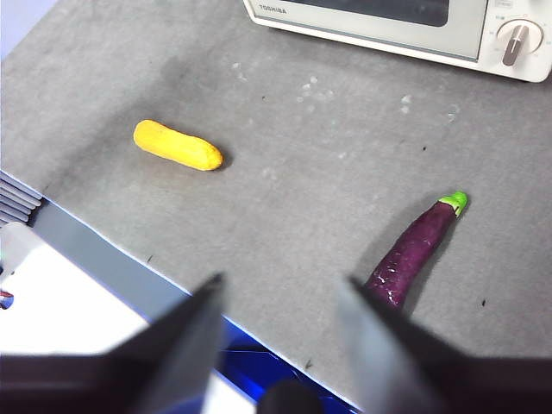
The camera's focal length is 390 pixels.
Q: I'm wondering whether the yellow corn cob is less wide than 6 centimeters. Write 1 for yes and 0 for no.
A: 1
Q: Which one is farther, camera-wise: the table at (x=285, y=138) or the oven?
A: The table
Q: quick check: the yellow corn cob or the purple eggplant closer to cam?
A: The purple eggplant
